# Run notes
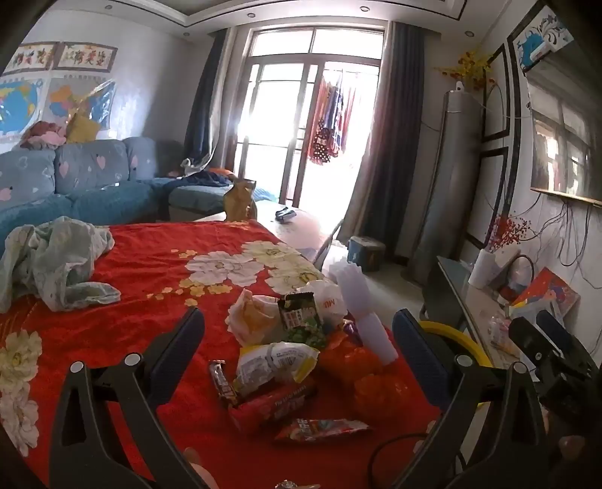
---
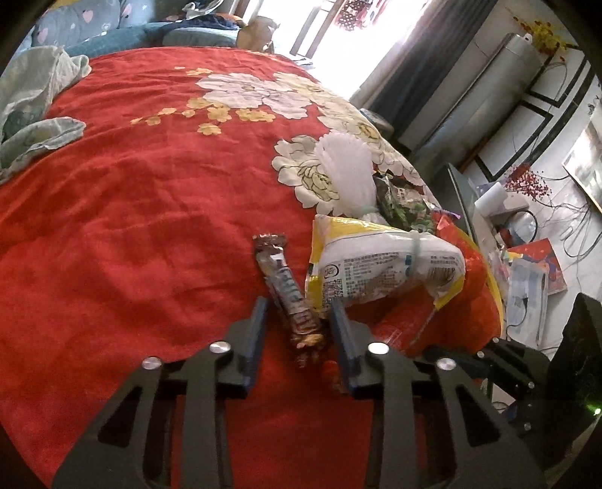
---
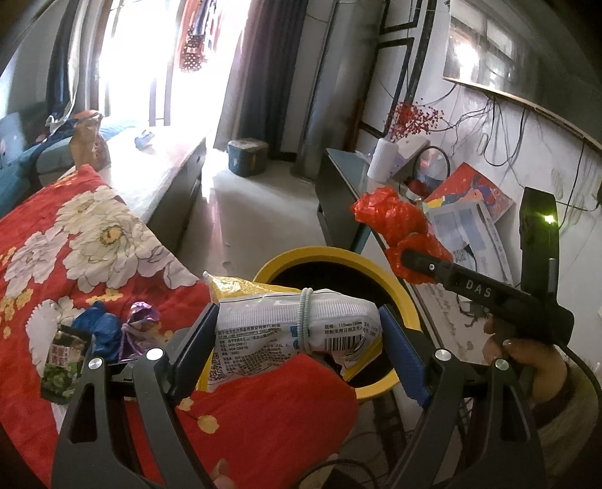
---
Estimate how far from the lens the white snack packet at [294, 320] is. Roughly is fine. 93mm
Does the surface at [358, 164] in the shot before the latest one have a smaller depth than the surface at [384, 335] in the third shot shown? Nope
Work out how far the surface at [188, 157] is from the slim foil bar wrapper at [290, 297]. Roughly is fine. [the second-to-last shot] 128mm
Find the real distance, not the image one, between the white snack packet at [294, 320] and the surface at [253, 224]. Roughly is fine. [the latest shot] 1248mm
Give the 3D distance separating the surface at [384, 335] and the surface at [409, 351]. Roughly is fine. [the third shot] 23mm
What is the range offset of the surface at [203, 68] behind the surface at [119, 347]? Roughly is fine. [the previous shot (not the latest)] 192mm
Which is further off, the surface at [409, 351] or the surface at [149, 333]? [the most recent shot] The surface at [149, 333]
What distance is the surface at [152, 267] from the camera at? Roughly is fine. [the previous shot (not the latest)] 103mm
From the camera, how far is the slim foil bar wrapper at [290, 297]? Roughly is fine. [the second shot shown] 118mm
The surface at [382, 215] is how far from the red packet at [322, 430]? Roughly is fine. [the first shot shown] 2079mm
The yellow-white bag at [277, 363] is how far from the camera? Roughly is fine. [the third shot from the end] 208mm
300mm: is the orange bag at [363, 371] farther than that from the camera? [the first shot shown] Nope
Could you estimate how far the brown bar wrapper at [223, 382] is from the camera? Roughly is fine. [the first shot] 206mm
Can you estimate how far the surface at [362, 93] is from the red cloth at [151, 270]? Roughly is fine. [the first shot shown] 3041mm
